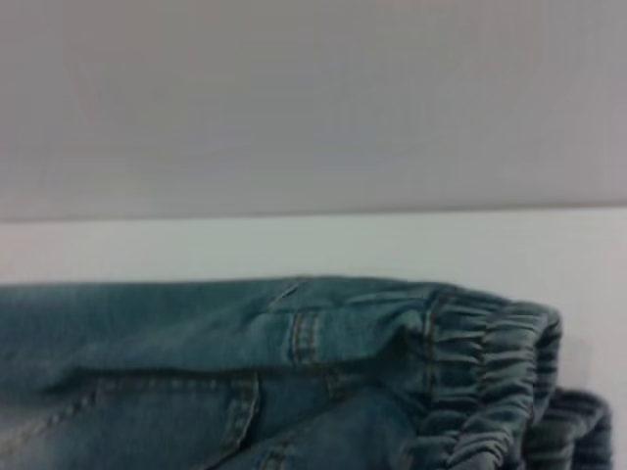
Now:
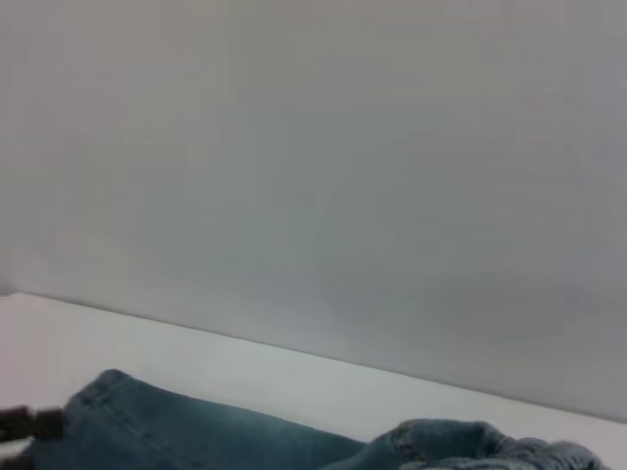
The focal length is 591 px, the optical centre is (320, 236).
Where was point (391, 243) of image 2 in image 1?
[165, 47]
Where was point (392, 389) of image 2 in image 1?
[206, 234]
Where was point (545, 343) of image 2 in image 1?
[347, 141]
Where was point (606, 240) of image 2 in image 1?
out of view
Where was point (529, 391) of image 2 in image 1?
[342, 204]
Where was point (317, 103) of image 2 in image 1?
out of view
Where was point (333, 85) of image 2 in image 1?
out of view
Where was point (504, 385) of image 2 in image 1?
[317, 204]
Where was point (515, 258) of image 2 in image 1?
[299, 38]
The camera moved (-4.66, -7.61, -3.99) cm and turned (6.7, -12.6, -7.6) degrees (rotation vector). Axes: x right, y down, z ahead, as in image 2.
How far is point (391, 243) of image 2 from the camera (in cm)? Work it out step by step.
Match in image 1: (165, 47)
Lens distortion: small
With the camera's turn undone = (165, 47) rotated by (-6.7, 12.6, 7.6) degrees = (321, 116)
Disparity in y = 116 - 243 = -127 px
Pixels from centre = 116 - 236 = -120 px
Depth = (focal length × move down - pixels from centre × move ahead) / disparity = (591 × (-7.61) - (-120) × (-3.99)) / (-127) = (-4497.51 - 478.8) / (-127) = -4976.31 / (-127) = 39.2 cm
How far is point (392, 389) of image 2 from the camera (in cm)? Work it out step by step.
Match in image 1: (206, 234)
Lens distortion: small
With the camera's turn undone = (206, 234) rotated by (-6.7, 12.6, 7.6) degrees = (334, 297)
Disparity in y = 297 - 389 = -92 px
Pixels from centre = 297 - 236 = 61 px
Depth = (focal length × move down - pixels from centre × move ahead) / disparity = (591 × (-7.61) - 61 × (-3.99)) / (-92) = (-4497.51 - (-243.39)) / (-92) = -4254.12 / (-92) = 46.2 cm
